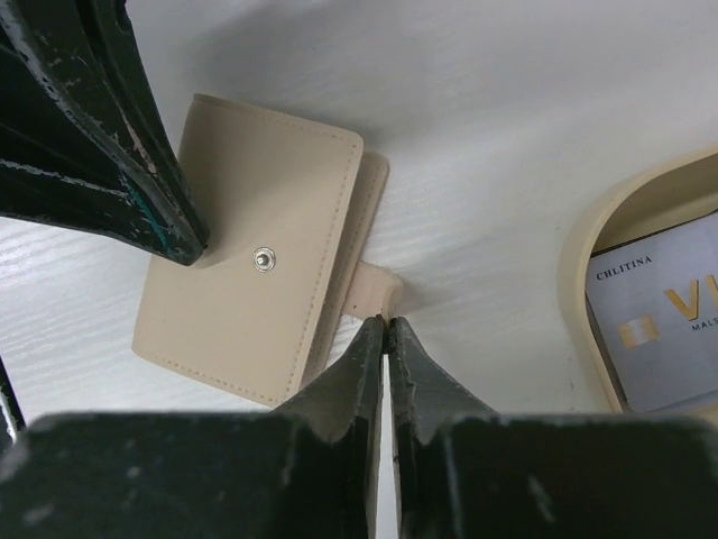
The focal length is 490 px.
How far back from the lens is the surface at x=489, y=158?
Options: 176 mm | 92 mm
176 mm
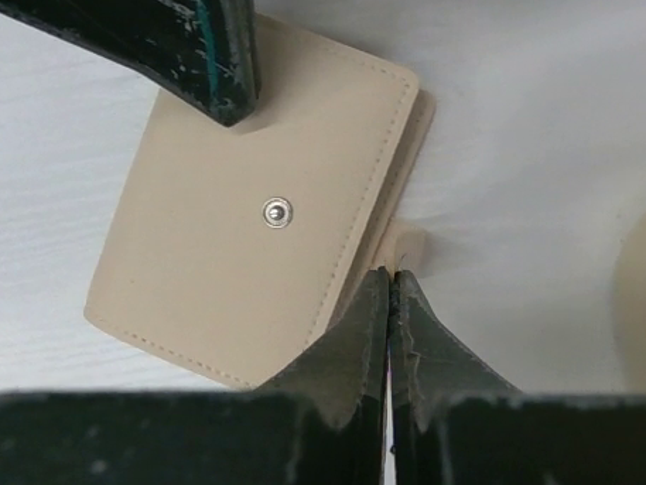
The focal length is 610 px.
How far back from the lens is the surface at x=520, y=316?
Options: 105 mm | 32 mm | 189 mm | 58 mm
189 mm
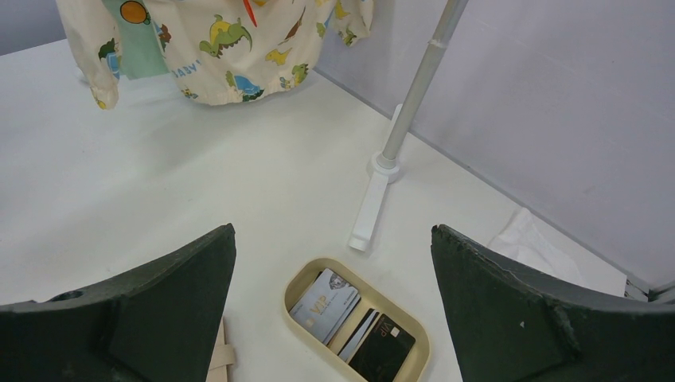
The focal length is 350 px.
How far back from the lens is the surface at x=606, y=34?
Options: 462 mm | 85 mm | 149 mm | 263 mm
462 mm
